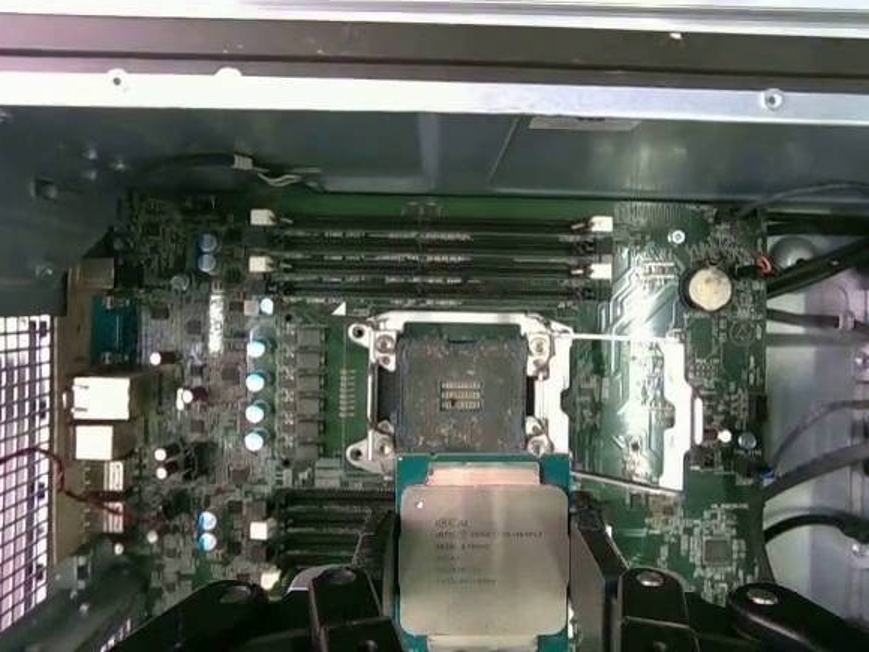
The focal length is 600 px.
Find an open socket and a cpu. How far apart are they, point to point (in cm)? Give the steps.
Open socket: pixel (457, 390), depth ≈ 27.1 cm
Cpu: pixel (483, 559), depth ≈ 15.0 cm
Offset in the image plane ≈ 2.5 cm
Depth offset = 27.1 - 15.0 = 12.1 cm
Distance = √(offset in the image plane² + depth offset²) = √(2.5² + 12.1²) = 12.4 cm
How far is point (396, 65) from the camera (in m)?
0.12
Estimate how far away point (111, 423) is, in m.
0.24
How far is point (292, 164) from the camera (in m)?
0.23
